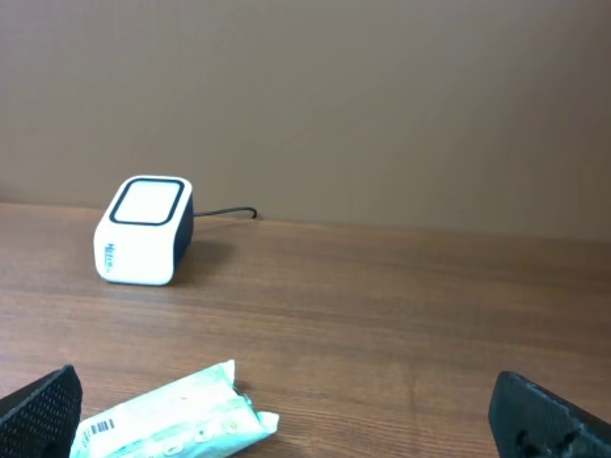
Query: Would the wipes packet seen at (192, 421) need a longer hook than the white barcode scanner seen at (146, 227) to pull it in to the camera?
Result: no
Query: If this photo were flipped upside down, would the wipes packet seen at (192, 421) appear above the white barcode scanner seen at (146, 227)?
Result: yes
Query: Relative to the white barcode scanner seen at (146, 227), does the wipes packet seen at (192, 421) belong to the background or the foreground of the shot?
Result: the foreground
